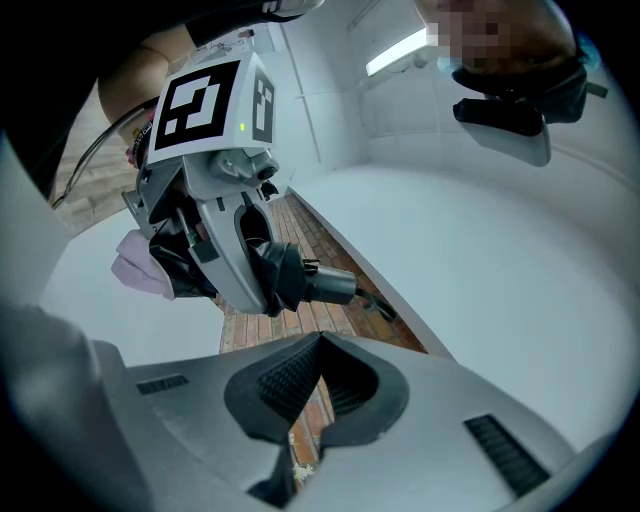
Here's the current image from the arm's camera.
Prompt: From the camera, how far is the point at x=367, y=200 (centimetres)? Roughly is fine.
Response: Estimated at 95 cm.

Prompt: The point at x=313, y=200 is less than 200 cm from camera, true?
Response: Yep.

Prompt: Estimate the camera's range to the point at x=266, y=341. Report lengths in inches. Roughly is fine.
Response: Looks like 19 in.

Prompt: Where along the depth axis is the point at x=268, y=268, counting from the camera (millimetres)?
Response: That's 124 mm.

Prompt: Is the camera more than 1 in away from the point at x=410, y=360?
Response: Yep.

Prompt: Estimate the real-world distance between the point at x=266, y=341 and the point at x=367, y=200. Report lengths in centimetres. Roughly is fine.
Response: The distance is about 97 cm.

